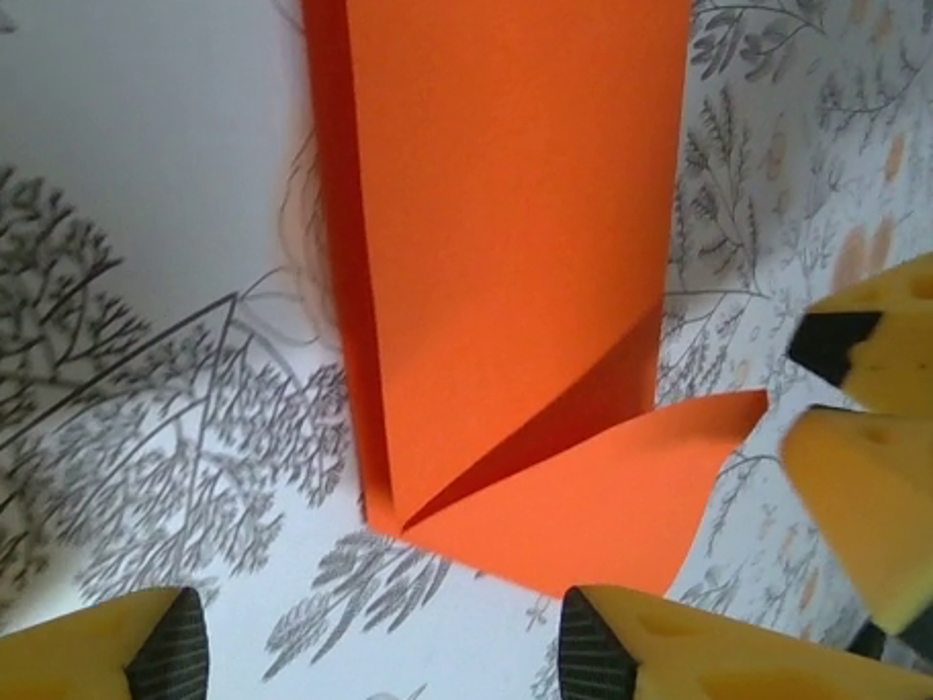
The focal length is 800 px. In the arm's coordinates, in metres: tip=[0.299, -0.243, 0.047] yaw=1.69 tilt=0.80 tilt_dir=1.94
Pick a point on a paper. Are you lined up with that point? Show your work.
Paper: pixel (522, 146)
Where the gripper would land if lowered vertically: (224, 527)
Error right in the picture ≈ 0.060 m
Error up in the picture ≈ 0.051 m
Picture right, in the arm's axes = (cos(yaw), sin(yaw)) = (cos(1.69), sin(1.69)) = (-0.119, 0.993)
Picture up, in the arm's axes = (-sin(yaw), cos(yaw)) = (-0.993, -0.119)
Move = error right × picture right + error up × picture up = 0.060 × (-0.119, 0.993) + 0.051 × (-0.993, -0.119) = (-0.058, 0.054) m
Goal = tip + move = (0.299, -0.243) + (-0.058, 0.054) = (0.241, -0.189) m
Length of the move = √((-0.058)² + 0.054²) = 0.079 m
Lined up (within 0.02 m)? 0.079 ≥ 0.02, so no
